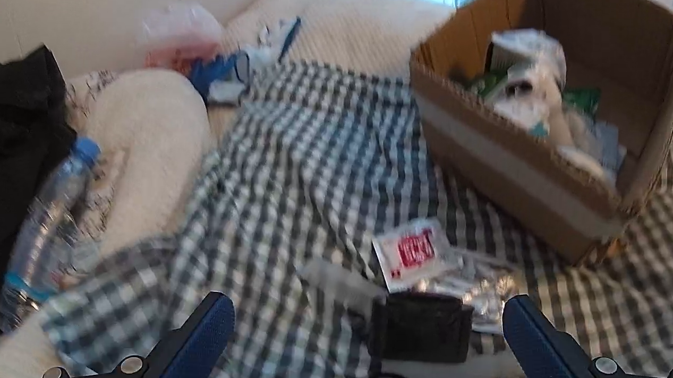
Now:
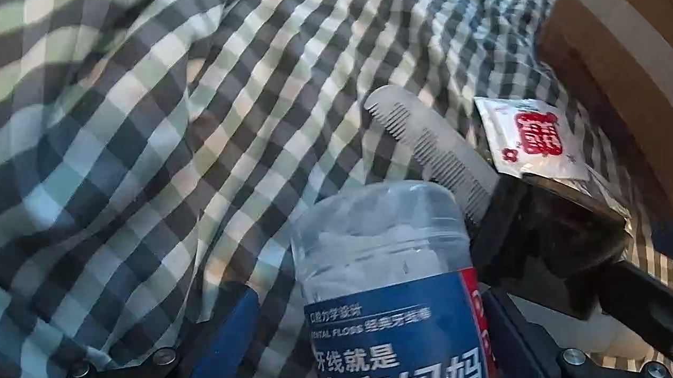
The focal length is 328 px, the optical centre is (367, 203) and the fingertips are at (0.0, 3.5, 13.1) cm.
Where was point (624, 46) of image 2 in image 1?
[467, 149]
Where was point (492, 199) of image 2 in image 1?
[373, 315]
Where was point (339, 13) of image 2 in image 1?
[271, 218]
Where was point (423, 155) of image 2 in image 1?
[341, 296]
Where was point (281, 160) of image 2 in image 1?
[262, 324]
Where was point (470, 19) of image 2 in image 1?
[366, 169]
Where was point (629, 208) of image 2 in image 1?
[512, 266]
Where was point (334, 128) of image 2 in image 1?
[287, 295]
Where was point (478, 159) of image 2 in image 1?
[374, 288]
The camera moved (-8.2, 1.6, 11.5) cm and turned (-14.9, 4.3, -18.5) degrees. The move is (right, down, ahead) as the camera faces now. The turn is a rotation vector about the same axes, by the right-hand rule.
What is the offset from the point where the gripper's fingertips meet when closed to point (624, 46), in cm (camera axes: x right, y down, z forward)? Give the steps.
Match in image 1: (467, 149)
Lens distortion: too large to triangulate
Depth by eye ~ 14.9 cm
Right of the camera ~ 17.2 cm
Down from the camera ~ -10.5 cm
Offset = (right, down, depth) - fingertips = (17.2, -10.5, 14.9) - (0.0, 3.5, 13.1) = (17.2, -14.0, 1.8) cm
Between the fingers? no
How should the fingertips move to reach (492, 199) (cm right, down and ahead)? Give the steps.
Match in image 1: (373, 315)
Lens distortion: small
Without the rotation = (373, 315) rotated by (14.9, -4.3, 18.5) degrees = (328, 220)
Shift in x = 328 - 492 = -164 px
Pixels from centre = 328 - 367 = -39 px
Depth = (focal length * move right - pixels from centre * move ahead) / shift = (328 * (-8.2) - (-39) * 11.5) / (-164) = (-2689.6 - (-448.5)) / (-164) = -2241.1 / (-164) = 13.7 cm
Right of the camera ~ 5.5 cm
Down from the camera ~ -0.2 cm
Offset = (right, down, depth) - fingertips = (5.5, -0.2, 13.7) - (0.0, 3.5, 13.1) = (5.5, -3.7, 0.6) cm
Between the fingers? no
